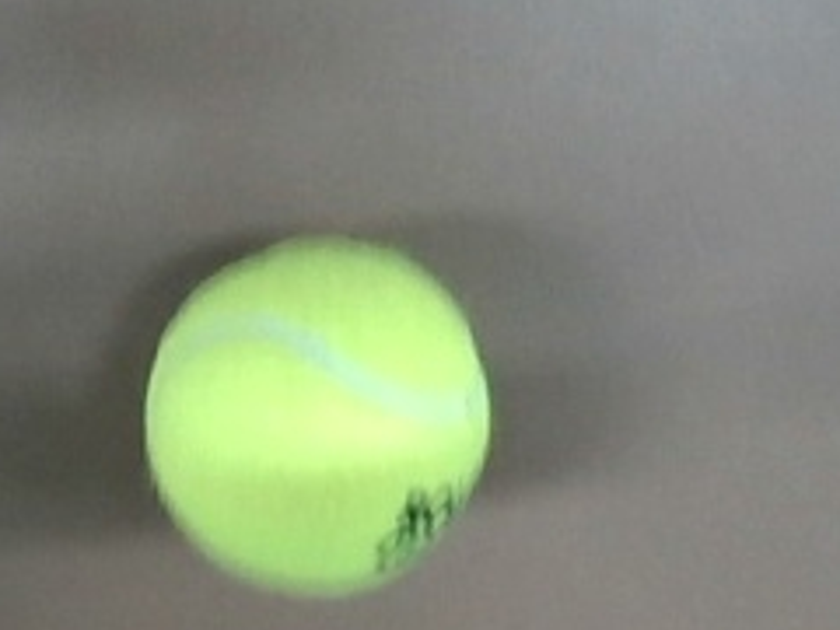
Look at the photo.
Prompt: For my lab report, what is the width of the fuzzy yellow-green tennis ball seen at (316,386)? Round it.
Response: Just about 7 centimetres.

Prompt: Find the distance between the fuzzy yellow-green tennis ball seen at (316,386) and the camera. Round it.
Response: Maybe 25 centimetres.

